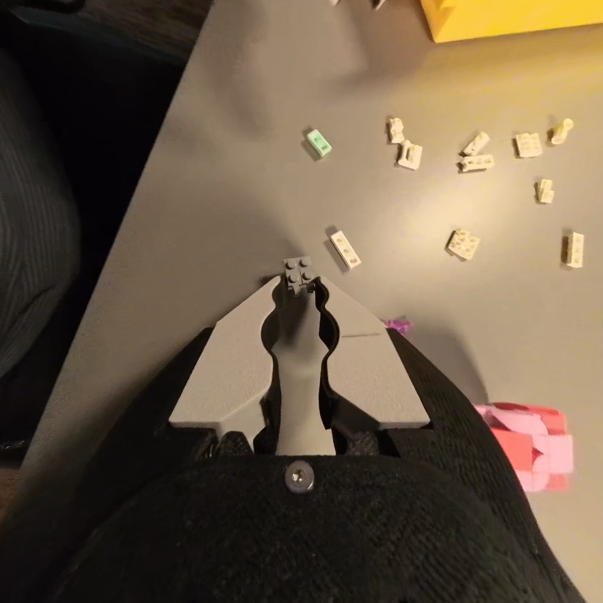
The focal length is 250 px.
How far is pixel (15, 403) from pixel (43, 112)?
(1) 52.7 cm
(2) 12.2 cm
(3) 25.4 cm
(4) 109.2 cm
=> (3)
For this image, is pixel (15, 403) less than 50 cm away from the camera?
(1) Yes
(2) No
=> (1)
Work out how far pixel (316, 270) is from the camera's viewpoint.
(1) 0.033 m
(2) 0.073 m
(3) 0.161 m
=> (3)
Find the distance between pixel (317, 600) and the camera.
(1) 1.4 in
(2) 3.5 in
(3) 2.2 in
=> (1)
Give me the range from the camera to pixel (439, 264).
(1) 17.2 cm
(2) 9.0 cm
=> (1)
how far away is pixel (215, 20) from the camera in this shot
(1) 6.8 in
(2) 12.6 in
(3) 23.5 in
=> (1)
